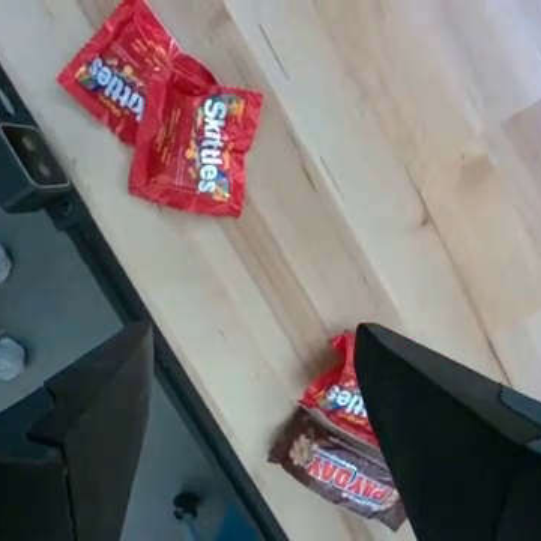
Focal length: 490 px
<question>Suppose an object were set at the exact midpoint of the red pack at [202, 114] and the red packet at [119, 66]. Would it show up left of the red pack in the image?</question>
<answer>yes</answer>
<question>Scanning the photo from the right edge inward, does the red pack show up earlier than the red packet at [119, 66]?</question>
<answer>yes</answer>
